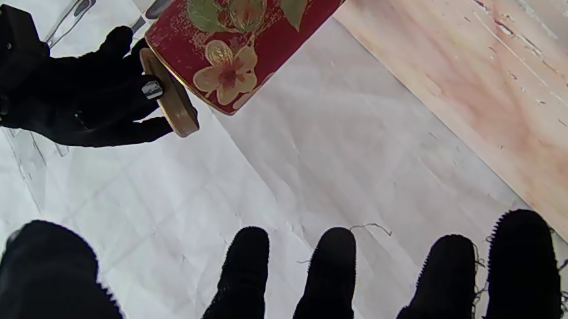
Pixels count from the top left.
(1) How far from the camera would you say point (x=376, y=281) is? Answer in inches. Digits only.
Solution: 18.4
(2) Distance from camera: which is greater, point (x=144, y=206) or point (x=78, y=102)?
Solution: point (x=144, y=206)
(3) Quick one: point (x=319, y=150) or point (x=524, y=26), which is farther out from the camera?
Solution: point (x=319, y=150)
(4) Tell me which of point (x=93, y=56) and point (x=340, y=143) sits nearer to the lens.
Solution: point (x=93, y=56)
